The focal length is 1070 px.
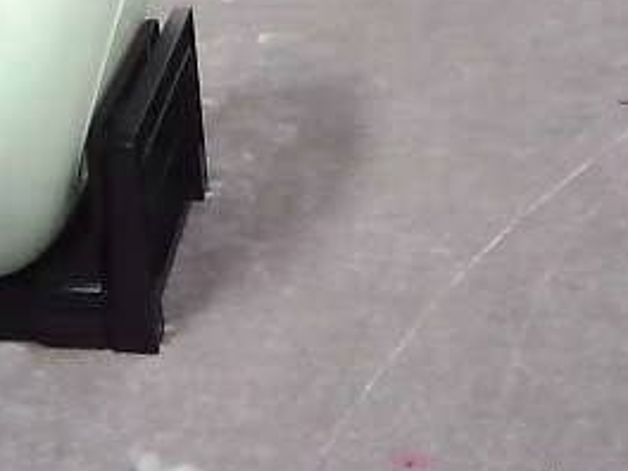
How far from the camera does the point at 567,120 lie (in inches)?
19.44

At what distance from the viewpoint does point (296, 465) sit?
0.307 metres

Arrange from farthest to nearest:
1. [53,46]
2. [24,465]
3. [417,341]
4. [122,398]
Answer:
[417,341]
[122,398]
[24,465]
[53,46]

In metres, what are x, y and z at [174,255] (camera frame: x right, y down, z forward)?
(-0.052, 0.008, 0.404)

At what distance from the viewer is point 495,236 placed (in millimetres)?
413

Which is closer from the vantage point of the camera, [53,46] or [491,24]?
[53,46]

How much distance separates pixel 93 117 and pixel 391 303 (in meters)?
0.123

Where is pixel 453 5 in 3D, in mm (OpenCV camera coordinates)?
(76, -128, 626)

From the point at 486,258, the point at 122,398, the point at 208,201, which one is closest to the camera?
the point at 122,398

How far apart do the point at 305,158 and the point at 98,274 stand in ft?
0.486

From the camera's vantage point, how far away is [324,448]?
1.028ft

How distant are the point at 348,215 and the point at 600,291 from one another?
9.9cm

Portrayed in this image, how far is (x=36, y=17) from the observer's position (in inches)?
10.63

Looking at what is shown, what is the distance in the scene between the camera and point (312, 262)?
0.399m

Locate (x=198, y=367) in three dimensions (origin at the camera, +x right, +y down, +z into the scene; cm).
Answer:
(-3.7, 4.3, 34.6)

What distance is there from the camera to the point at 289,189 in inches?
17.67

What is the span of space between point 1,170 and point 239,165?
190 mm

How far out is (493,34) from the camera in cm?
58.5

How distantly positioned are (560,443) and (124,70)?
0.581ft

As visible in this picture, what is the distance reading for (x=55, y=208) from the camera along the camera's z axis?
12.52 inches

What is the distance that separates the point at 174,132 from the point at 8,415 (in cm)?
12.2

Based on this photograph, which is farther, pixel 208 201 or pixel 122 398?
pixel 208 201
